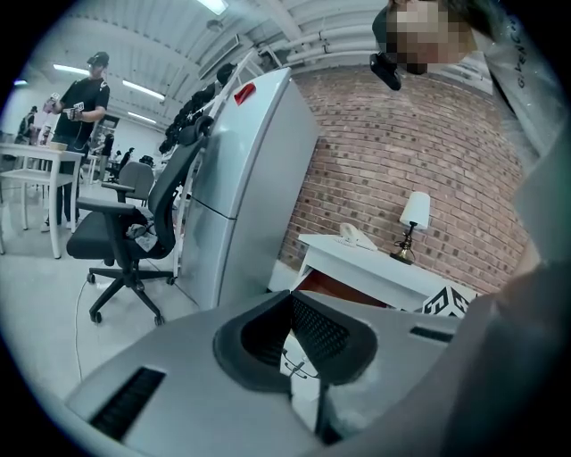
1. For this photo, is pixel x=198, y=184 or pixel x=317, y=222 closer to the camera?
pixel x=198, y=184
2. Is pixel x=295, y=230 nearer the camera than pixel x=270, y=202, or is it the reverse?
pixel x=270, y=202
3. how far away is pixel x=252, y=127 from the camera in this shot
20.3 inches
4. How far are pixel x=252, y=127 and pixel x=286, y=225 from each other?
26.3 inches
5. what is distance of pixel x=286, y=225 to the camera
39.2 inches
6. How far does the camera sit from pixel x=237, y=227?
24.3 inches
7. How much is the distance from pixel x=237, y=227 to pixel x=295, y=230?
21.0 inches
